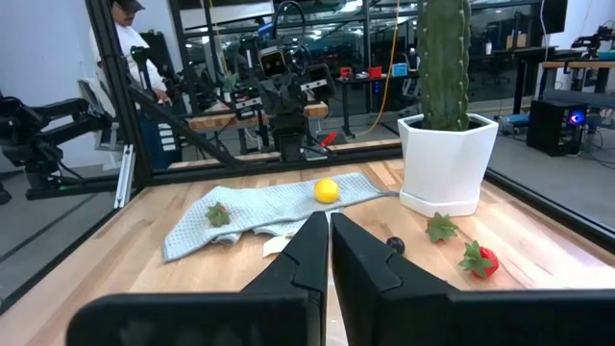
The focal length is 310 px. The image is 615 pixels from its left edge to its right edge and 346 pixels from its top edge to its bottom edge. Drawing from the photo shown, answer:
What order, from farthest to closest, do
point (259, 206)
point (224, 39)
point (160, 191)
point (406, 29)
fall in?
point (406, 29) → point (224, 39) → point (160, 191) → point (259, 206)

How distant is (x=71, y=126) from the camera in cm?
76.5

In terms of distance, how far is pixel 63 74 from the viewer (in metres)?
3.301

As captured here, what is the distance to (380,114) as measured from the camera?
4.743m

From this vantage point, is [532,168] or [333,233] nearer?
[333,233]

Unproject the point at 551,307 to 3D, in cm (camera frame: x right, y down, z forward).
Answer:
(2.8, 1.5, 3.5)

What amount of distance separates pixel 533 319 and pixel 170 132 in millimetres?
1946

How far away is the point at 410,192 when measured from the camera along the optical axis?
51.6 cm

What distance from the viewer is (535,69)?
3.748 meters

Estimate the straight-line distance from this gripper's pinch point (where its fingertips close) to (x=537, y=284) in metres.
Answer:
0.345

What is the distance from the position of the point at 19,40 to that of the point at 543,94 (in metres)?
5.499

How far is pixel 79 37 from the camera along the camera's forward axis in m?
3.259

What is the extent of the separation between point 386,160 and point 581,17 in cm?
441.6

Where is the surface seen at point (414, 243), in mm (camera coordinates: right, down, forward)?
(148, 98, 427)

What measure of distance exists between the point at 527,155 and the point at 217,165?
11.467 ft

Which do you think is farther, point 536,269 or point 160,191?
point 160,191

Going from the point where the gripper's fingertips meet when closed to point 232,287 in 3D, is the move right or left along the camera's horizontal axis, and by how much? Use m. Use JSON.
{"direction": "left", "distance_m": 0.099}

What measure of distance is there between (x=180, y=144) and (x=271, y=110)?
1407 mm

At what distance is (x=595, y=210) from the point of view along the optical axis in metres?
2.090

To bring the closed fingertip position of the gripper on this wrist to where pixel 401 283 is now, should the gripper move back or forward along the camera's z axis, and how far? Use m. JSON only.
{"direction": "back", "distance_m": 0.049}

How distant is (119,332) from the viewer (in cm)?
3.5

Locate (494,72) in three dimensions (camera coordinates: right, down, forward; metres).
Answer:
(2.542, -1.341, 4.195)

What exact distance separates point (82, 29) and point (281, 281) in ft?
13.893

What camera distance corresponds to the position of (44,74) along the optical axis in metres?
3.248

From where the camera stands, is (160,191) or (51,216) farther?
(51,216)

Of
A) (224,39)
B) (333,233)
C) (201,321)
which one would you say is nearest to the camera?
(201,321)

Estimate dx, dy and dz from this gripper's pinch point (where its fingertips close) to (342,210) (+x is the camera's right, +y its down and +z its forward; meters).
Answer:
(0.053, 0.047, 0.434)
